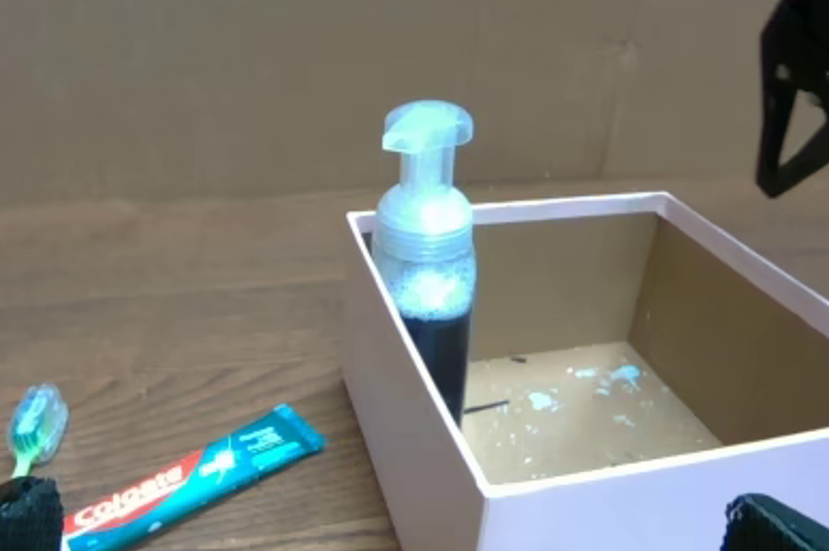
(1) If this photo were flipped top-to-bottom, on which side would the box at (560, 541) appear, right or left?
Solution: Right.
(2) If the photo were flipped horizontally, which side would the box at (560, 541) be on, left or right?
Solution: Left.
